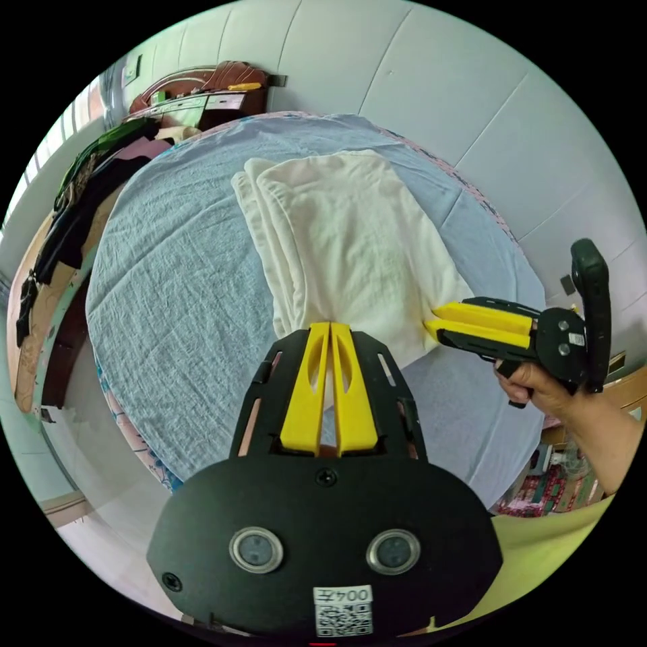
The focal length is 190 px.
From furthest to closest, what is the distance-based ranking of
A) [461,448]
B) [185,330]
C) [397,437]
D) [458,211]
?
1. [458,211]
2. [461,448]
3. [185,330]
4. [397,437]

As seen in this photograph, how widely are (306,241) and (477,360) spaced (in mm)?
361

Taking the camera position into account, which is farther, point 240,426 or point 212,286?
point 212,286

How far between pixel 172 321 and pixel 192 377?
0.249 feet

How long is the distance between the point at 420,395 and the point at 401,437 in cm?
21.7

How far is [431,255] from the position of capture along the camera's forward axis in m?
0.306

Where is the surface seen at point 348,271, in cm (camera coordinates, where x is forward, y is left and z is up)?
(23.9, -3.0, 7.7)

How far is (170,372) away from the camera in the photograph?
17.6 cm

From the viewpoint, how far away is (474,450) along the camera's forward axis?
0.238 m

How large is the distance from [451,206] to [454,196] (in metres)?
0.131

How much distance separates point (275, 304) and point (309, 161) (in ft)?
1.068

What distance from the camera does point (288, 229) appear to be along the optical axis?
22.3 centimetres

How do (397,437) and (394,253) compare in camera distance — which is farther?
(394,253)

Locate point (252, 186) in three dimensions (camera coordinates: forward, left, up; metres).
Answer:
(0.244, 0.119, 0.235)

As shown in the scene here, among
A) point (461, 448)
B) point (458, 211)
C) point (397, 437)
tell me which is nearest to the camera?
point (397, 437)

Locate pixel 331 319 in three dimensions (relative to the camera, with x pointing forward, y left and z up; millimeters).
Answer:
(214, -7, 13)

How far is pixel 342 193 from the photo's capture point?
11.53 inches

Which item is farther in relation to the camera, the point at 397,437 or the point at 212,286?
the point at 212,286

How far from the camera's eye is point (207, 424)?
171mm

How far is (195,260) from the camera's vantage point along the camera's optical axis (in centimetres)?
22.1

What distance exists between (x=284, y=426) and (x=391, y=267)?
0.254 m

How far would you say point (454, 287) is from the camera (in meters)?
0.297

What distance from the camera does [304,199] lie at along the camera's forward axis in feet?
0.831
